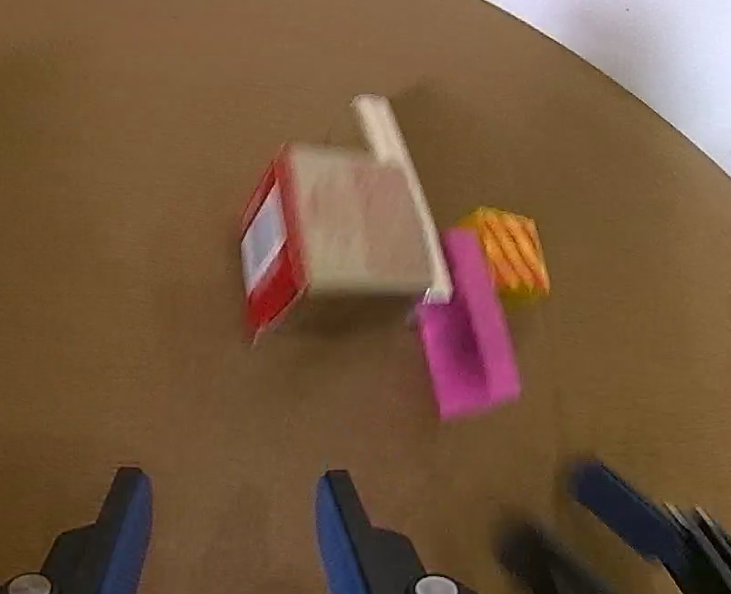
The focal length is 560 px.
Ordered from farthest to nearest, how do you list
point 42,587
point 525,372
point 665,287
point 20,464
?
point 665,287, point 525,372, point 20,464, point 42,587

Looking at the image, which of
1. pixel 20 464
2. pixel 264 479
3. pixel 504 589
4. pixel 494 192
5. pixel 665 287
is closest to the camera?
pixel 20 464

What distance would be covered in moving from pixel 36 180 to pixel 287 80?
0.125 meters

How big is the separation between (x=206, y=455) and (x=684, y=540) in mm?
191

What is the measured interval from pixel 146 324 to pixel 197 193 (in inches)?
2.24

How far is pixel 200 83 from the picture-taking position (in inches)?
8.80

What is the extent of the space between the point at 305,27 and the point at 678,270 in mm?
291

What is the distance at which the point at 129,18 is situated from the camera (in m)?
0.222

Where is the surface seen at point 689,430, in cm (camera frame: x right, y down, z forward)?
(20.8, 7.6, 30.0)

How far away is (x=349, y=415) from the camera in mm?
196

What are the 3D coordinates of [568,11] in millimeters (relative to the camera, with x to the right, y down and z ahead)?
(165, -212, 366)

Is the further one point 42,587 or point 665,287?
point 665,287

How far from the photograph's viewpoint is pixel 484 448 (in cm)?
21.9

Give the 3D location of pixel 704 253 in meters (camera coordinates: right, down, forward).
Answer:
(0.277, -0.038, 0.390)

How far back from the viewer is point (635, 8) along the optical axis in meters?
0.353

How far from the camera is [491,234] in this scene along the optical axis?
0.225 m

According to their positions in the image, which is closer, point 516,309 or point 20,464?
point 20,464

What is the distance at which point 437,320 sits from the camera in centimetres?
21.8

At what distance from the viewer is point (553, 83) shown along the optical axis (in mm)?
364

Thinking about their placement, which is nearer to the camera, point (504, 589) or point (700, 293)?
point (504, 589)

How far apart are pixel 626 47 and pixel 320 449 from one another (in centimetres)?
39.9

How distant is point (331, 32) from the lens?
0.276m

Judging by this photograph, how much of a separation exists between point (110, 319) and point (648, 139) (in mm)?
427
